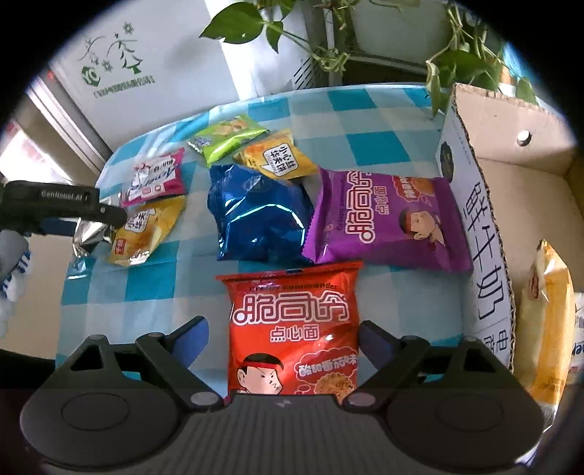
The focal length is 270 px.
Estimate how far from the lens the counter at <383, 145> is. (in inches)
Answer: 9.9 in.
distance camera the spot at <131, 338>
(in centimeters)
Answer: 19.6 cm.
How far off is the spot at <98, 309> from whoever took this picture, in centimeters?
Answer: 21.4 cm.
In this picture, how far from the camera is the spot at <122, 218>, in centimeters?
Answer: 22.3 cm.
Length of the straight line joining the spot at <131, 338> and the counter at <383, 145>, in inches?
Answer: 11.8 in.
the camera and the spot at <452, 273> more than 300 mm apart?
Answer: No.
